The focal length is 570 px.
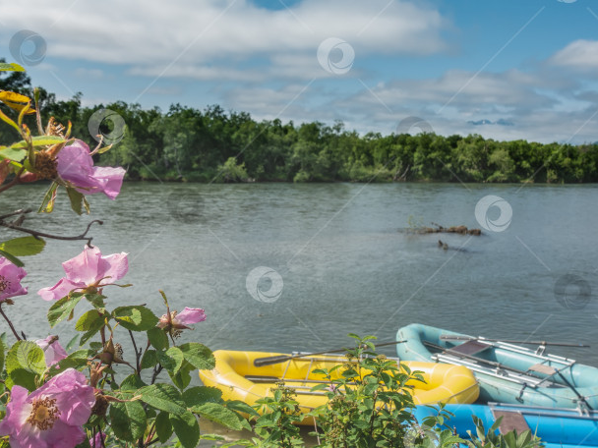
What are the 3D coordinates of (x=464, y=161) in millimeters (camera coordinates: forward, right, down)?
(51670, 15257, -5752)

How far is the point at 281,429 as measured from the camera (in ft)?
6.23

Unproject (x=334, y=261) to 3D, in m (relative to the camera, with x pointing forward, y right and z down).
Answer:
(14.90, 0.95, 0.99)

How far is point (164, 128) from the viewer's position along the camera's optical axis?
147ft

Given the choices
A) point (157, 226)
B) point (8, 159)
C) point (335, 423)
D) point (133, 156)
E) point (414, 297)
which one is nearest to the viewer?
point (8, 159)

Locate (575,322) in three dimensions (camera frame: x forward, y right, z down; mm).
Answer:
(10326, 5131, 1831)

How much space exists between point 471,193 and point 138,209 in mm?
23190

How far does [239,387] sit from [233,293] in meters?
5.91

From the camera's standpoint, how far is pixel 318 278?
513 inches

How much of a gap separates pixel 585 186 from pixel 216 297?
50041mm

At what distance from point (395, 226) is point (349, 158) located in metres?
29.5

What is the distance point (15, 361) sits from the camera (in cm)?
85

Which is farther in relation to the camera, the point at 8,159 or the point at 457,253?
the point at 457,253

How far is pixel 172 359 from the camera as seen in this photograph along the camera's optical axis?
2.97 feet

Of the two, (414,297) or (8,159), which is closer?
(8,159)

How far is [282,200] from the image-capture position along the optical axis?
100 feet

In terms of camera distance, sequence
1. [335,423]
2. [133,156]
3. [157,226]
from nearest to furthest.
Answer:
[335,423] < [157,226] < [133,156]

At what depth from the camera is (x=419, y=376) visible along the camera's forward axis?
2.27m

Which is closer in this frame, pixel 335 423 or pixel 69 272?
pixel 69 272

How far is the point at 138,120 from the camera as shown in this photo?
46.2 metres

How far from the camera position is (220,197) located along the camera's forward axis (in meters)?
31.6

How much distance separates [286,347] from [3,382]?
770 centimetres

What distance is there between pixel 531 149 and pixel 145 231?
47.1m
